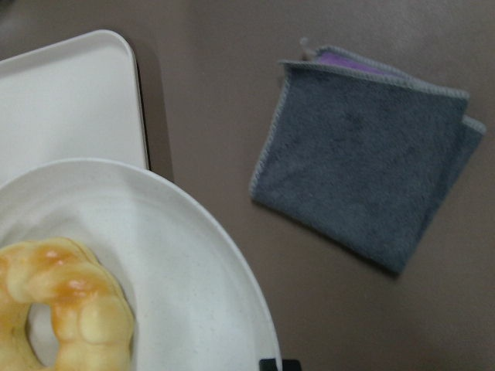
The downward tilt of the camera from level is 73 degrees.
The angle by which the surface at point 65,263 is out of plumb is 44 degrees.
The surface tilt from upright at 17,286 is 76 degrees.
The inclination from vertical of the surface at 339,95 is 84 degrees.
